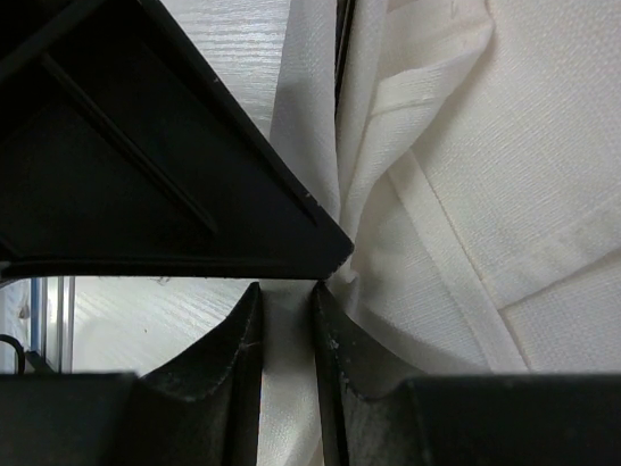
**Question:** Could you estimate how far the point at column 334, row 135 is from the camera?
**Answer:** 13.3 cm

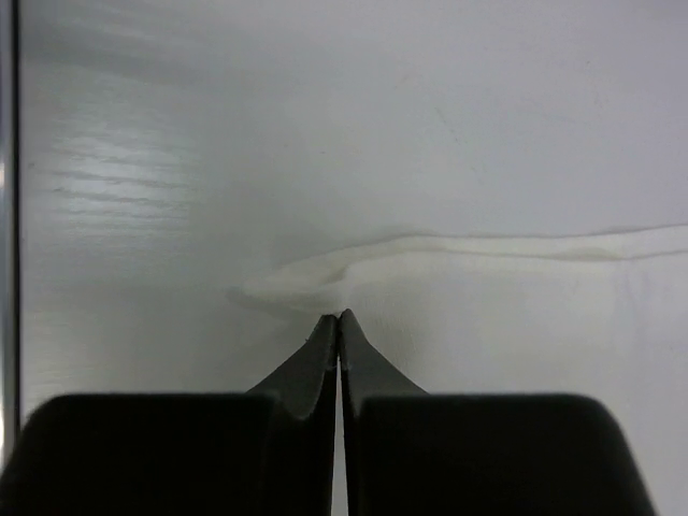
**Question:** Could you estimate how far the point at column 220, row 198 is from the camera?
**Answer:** 13.8 cm

